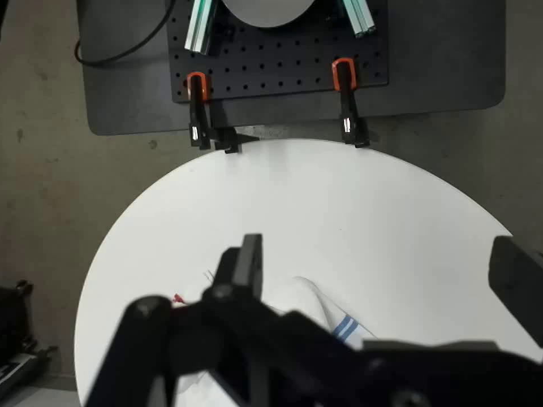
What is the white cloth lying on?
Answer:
It is lying on a round tabletop.
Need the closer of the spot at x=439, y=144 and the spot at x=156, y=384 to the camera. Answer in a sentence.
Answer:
Between the spot at x=439, y=144 and the spot at x=156, y=384, the one more in the foreground is the spot at x=156, y=384.
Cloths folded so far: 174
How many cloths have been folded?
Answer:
174 cloths.
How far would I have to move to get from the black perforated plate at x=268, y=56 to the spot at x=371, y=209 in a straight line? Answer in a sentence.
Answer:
The straight-line distance between the black perforated plate at x=268, y=56 and the spot at x=371, y=209 is 275 mm.
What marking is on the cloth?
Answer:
Blue stripes.
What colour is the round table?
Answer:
The round table is white.
